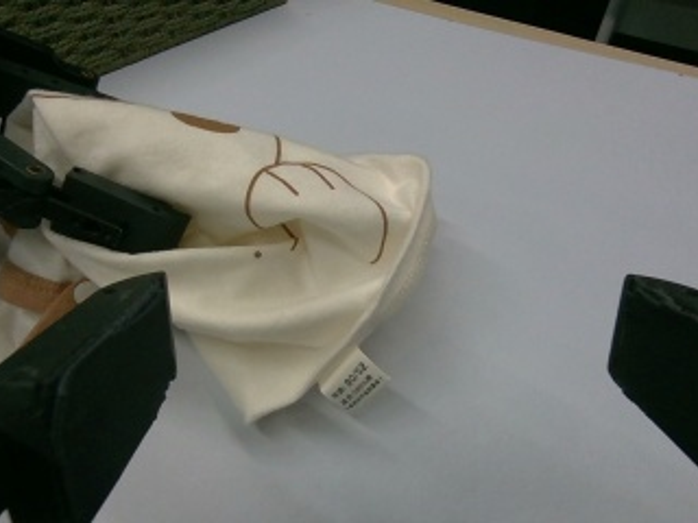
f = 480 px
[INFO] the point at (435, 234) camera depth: 9.5 in
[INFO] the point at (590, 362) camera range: 7.5 in
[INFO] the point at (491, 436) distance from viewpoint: 6.6 in
